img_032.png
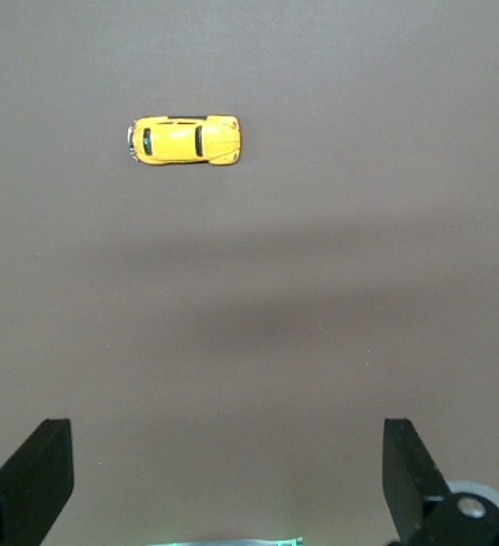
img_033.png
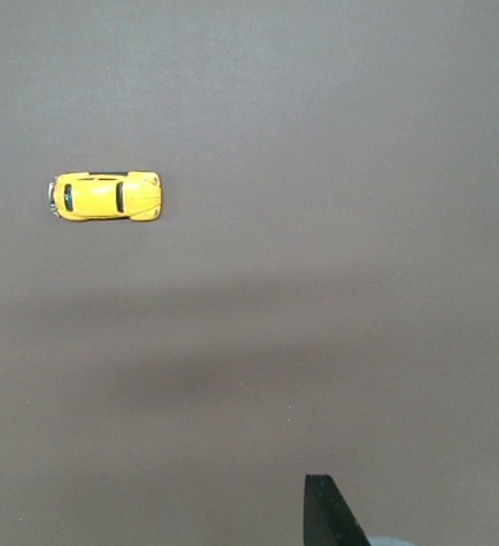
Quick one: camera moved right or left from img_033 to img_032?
left

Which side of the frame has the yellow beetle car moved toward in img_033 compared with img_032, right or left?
left

